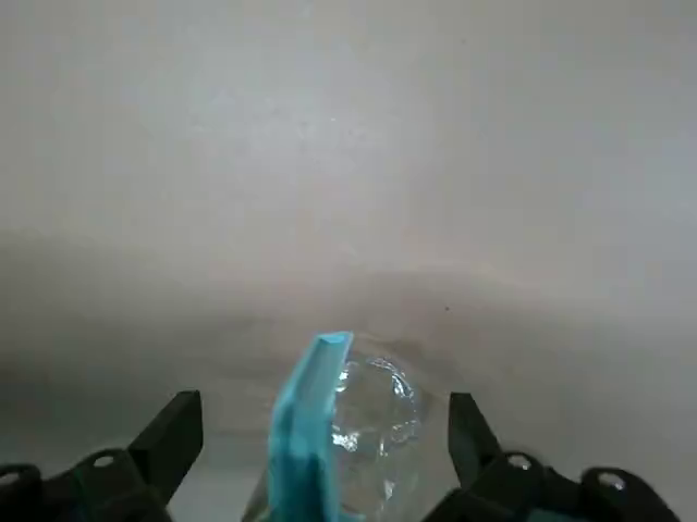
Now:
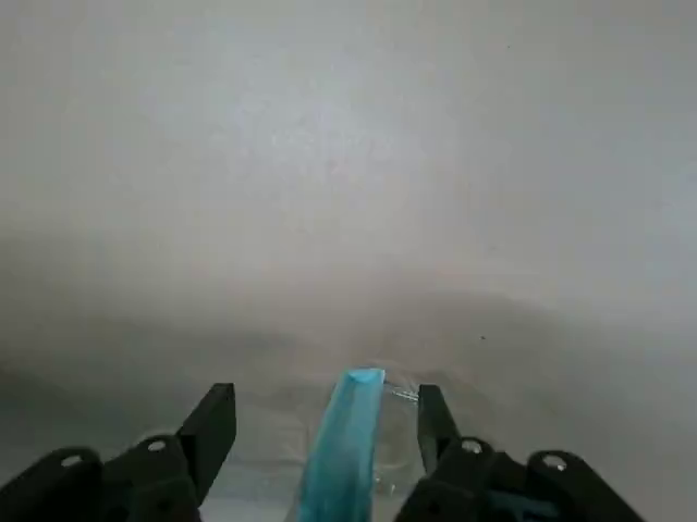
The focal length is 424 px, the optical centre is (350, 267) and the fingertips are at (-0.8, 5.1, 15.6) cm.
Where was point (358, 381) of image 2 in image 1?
[327, 342]
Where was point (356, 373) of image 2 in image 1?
[326, 336]
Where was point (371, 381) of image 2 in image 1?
[340, 343]
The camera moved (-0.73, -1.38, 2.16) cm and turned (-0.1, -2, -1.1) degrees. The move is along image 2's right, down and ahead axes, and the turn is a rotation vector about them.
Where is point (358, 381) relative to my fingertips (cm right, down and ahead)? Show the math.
In image 1: (327, 342)
Lens distortion: small
With the camera's turn undone = (327, 342) rotated by (0.1, 2, 1.1) degrees = (340, 341)
Disparity in y = 341 − 381 = -40 px
Pixels from centre = 341 − 267 = 74 px
Depth = (focal length × move down − pixels from centre × move ahead) / disparity = (424 × (-1.38) − 74 × 2.16) / (-40) = (-585.12 − 159.84) / (-40) = -744.96 / (-40) = 18.6 cm
Right of the camera = (x − centre x) × depth / focal length = (358 − 350) × 18.6 / 424 = 0.4 cm
Down from the camera = (y − centre y) × depth / focal length = (381 − 267) × 18.6 / 424 = 5.0 cm
From the fingertips = (right, down, depth) − fingertips = (0.4, 5.0, 18.6) − (-0.8, 5.1, 15.6) = (1.2, -0.1, 3.0) cm
Would the fingertips close on that exact spot? no
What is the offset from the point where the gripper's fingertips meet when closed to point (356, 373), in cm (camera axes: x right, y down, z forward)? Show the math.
In image 1: (326, 336)
Lens distortion: small
With the camera's turn undone = (326, 336) rotated by (0.1, 2, 1.1) degrees = (340, 335)
Disparity in y = 335 − 373 = -38 px
Pixels from centre = 335 − 267 = 68 px
Depth = (focal length × move down − pixels from centre × move ahead) / disparity = (424 × (-1.38) − 68 × 2.16) / (-38) = (-585.12 − 146.88) / (-38) = -732 / (-38) = 19.3 cm
Right of the camera = (x − centre x) × depth / focal length = (356 − 350) × 19.3 / 424 = 0.3 cm
Down from the camera = (y − centre y) × depth / focal length = (373 − 267) × 19.3 / 424 = 4.8 cm
From the fingertips = (right, down, depth) − fingertips = (0.3, 4.8, 19.3) − (-0.8, 5.1, 15.6) = (1.1, -0.3, 3.7) cm
Would the fingertips close on that exact spot? no
